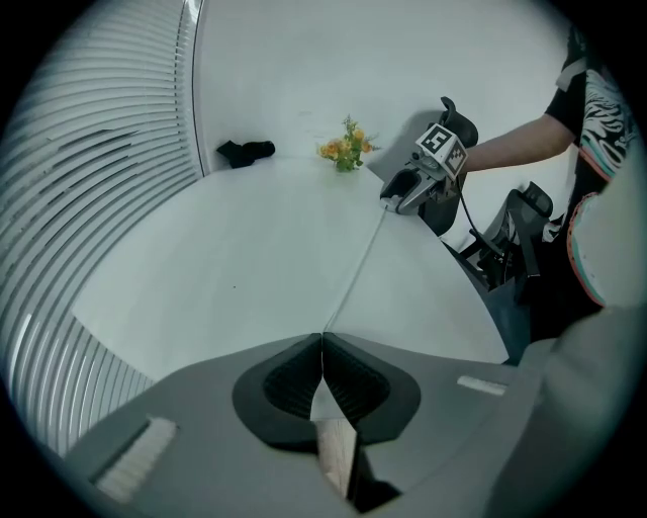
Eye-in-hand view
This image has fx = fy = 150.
Q1. What's the z-distance of the spot at (288, 148) from the camera? Roughly is fine.
A1. Approx. 60cm

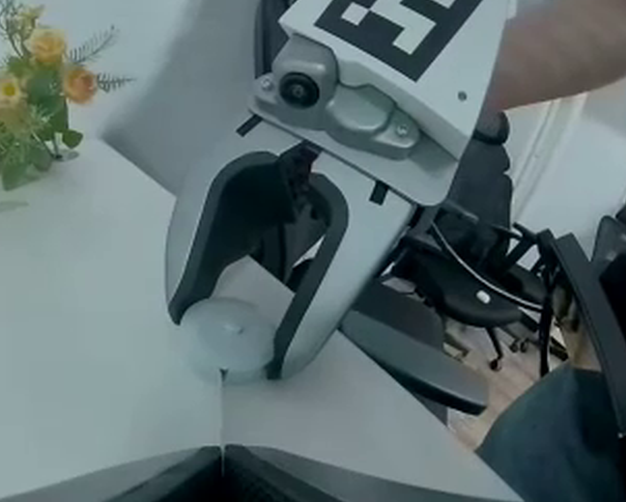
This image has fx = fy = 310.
Q2. What's the z-distance of the spot at (3, 324) from the camera? Roughly is fine.
A2. Approx. 10cm

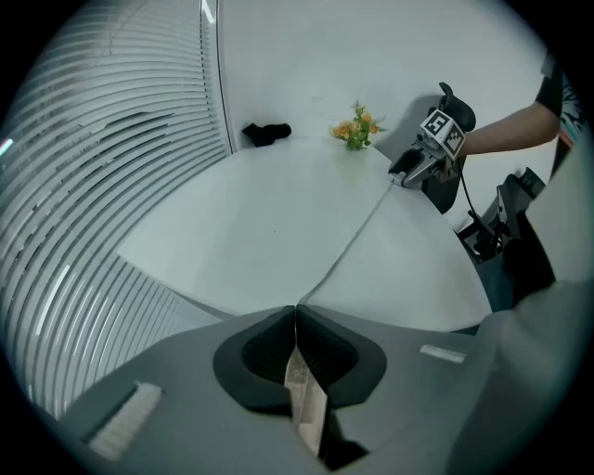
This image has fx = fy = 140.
Q3. What's the z-distance of the spot at (279, 148) from the camera? Roughly is fine.
A3. Approx. 48cm

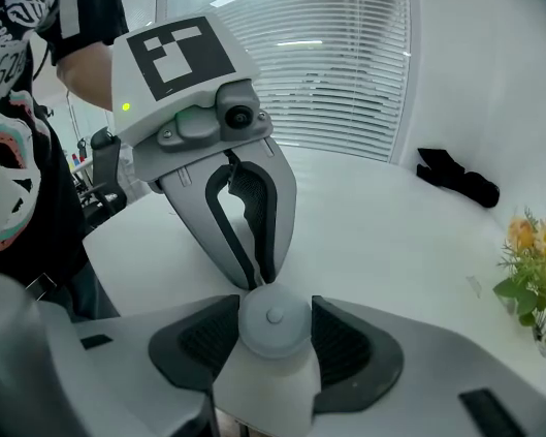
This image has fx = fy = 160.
Q4. What's the z-distance of the spot at (275, 161) from the camera? Roughly is fine.
A4. Approx. 13cm

